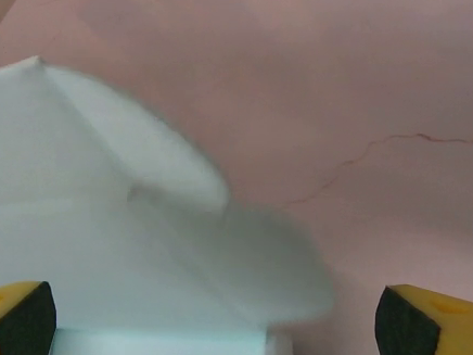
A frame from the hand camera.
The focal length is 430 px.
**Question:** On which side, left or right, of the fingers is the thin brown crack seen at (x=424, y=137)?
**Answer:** right

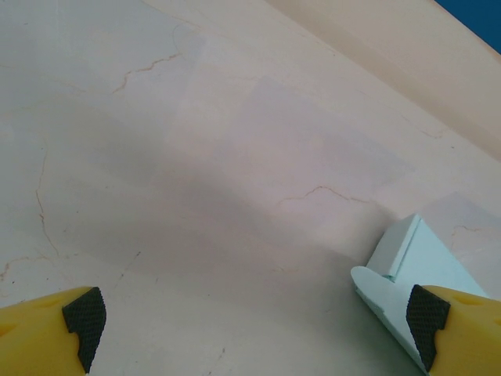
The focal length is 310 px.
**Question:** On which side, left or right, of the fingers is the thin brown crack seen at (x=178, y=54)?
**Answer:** left

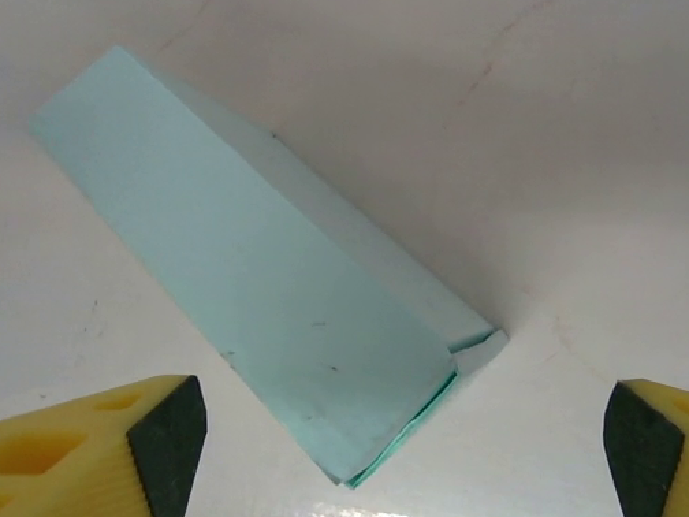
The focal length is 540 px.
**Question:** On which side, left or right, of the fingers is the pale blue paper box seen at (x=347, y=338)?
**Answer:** left

